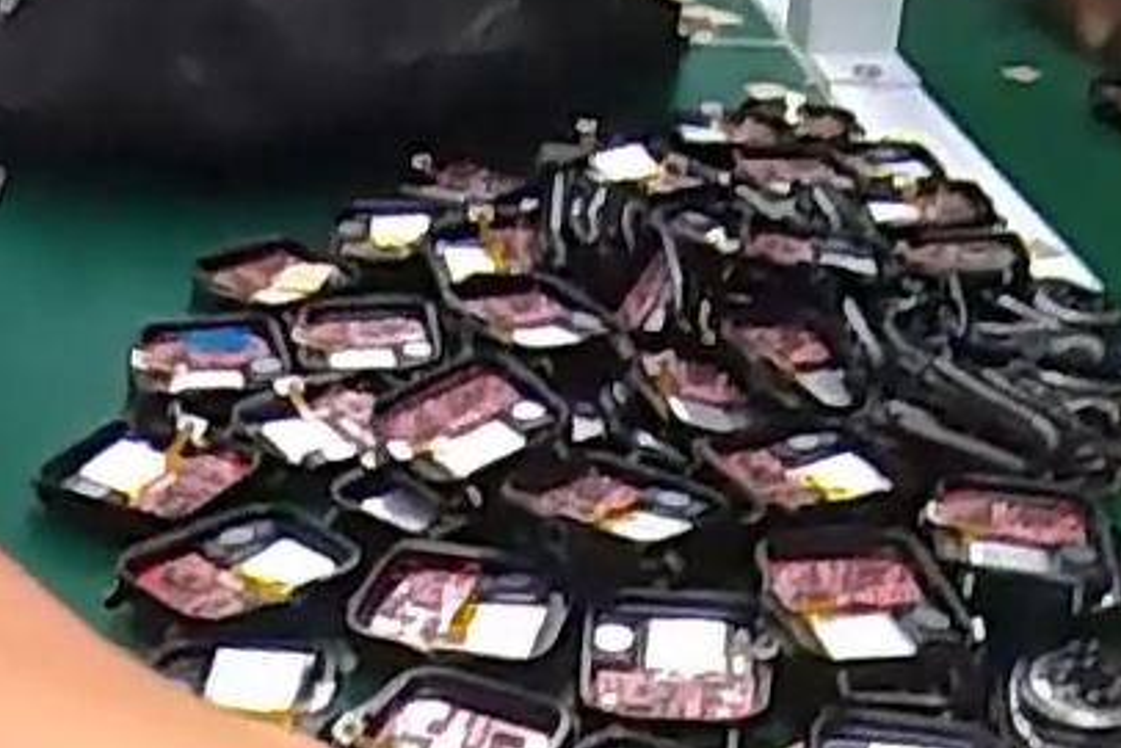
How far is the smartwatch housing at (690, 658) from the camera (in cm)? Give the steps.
Endpoints: (579, 642), (780, 652)
Real span ~ 3.9 cm
Span in pixels = sqrt((780 - 579)**2 + (652 - 642)**2) = 201 px
Focal length ~ 1720 px
Depth = focal length * real span / span in pixels = 1720 * 3.9 / 201 = 33.4 cm
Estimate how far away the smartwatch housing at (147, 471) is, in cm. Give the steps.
Endpoints: (41, 467), (253, 478)
Real span ~ 4.8 cm
Span in pixels = sqrt((253 - 41)**2 + (478 - 467)**2) = 212 px
Depth = focal length * real span / span in pixels = 1720 * 4.8 / 212 = 38.9 cm
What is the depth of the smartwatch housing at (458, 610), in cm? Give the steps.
Endpoints: (358, 589), (570, 618)
Real span ~ 4.3 cm
Span in pixels = sqrt((570 - 358)**2 + (618 - 589)**2) = 214 px
Depth = focal length * real span / span in pixels = 1720 * 4.3 / 214 = 34.6 cm
